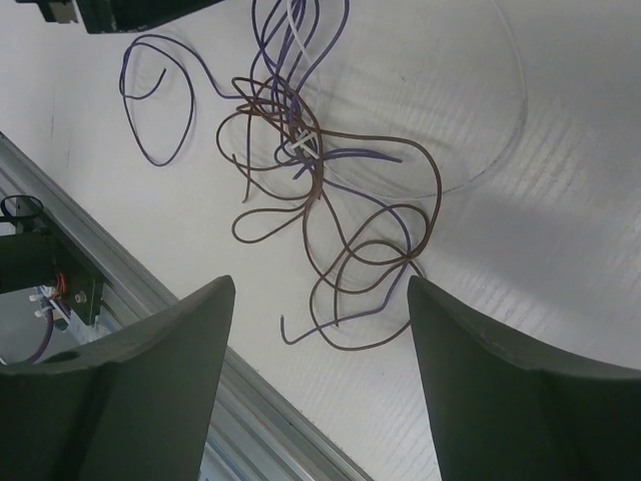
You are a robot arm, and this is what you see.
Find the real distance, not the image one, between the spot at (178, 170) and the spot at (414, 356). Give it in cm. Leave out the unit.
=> 22.5
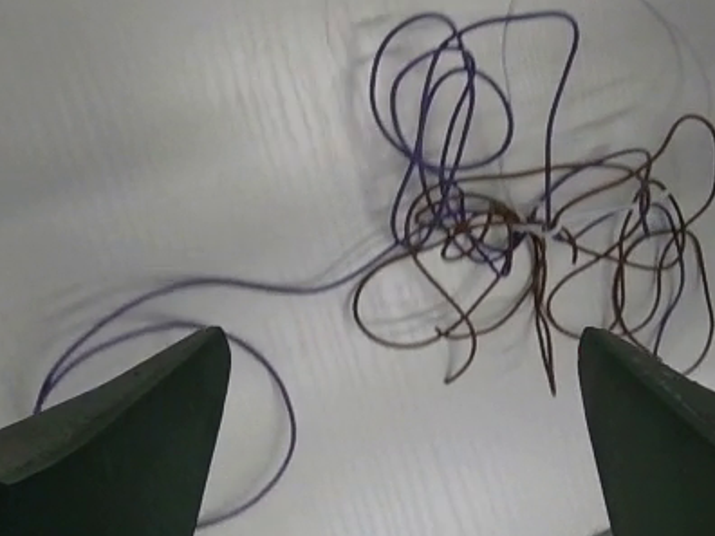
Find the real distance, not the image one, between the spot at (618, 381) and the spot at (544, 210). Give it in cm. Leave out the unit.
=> 18.6
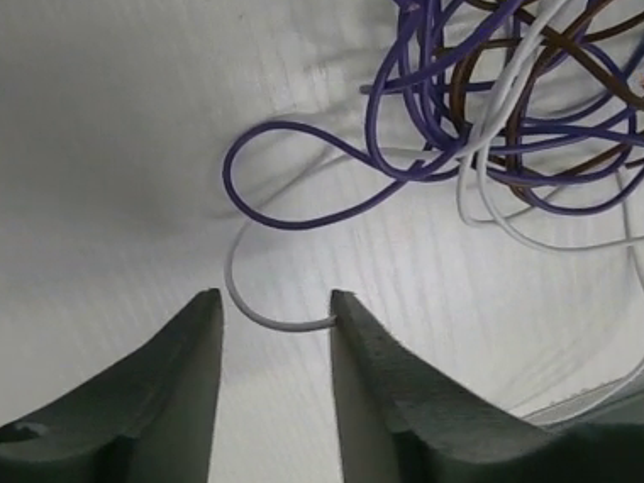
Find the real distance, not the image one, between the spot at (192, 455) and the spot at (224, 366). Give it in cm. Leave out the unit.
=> 8.4
